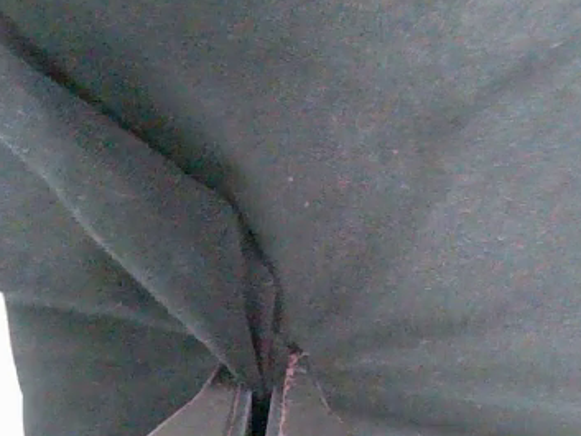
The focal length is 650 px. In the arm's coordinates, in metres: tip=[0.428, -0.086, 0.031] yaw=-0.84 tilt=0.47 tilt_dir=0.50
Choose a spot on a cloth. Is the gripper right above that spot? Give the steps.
Cloth: pixel (506, 137)
Spot straight below the gripper: (267, 343)
Gap right in the picture: about 0.053 m
Gap up in the picture: about 0.050 m
Picture right, in the arm's axes = (cos(yaw), sin(yaw)) = (cos(-0.84), sin(-0.84)) = (0.667, -0.745)
Picture up, in the arm's axes = (-sin(yaw), cos(yaw)) = (0.745, 0.667)
Move = gap right * picture right + gap up * picture up = 0.053 * (0.667, -0.745) + 0.050 * (0.745, 0.667) = (0.073, -0.006) m
New position = tip + move = (0.428, -0.086) + (0.073, -0.006) = (0.501, -0.092) m
Length of the move = sqrt(0.073^2 + (-0.006)^2) = 0.073 m
Lined up (within 0.02 m)? 0.073 >= 0.02, so no
